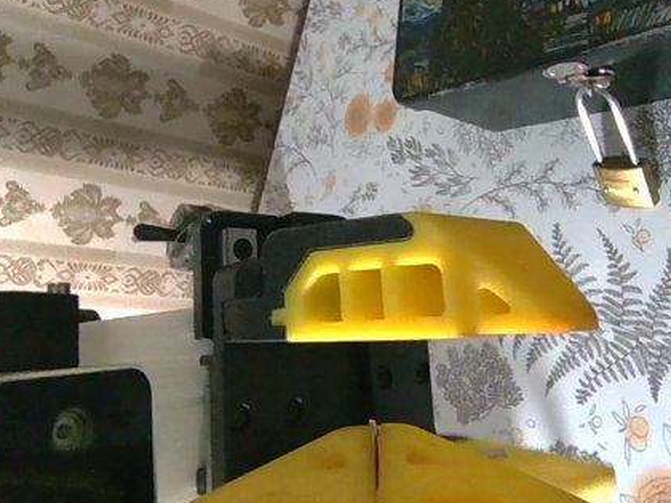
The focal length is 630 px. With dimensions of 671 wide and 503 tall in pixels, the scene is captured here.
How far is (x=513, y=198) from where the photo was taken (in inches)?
15.89

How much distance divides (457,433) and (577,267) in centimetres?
14.3

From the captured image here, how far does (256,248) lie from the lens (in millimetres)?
179

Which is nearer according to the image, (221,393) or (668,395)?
(221,393)

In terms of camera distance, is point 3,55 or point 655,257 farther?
point 3,55

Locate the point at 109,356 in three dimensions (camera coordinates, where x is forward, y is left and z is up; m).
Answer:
(0.155, 0.055, -0.025)

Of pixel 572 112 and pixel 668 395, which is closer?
pixel 668 395

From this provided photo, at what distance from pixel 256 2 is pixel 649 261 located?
552 millimetres

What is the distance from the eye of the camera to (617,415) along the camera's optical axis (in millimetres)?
330

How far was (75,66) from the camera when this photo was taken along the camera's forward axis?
0.639m

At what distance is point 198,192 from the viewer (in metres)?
0.746

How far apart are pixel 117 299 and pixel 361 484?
708 millimetres

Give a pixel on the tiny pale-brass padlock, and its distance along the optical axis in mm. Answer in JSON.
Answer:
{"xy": [628, 179], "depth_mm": 315}

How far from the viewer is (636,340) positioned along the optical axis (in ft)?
1.066

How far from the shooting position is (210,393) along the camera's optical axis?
15.1cm

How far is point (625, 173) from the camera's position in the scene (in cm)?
31.3

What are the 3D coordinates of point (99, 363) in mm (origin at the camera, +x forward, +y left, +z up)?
(152, 56, -26)

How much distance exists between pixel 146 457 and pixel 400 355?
0.072 meters
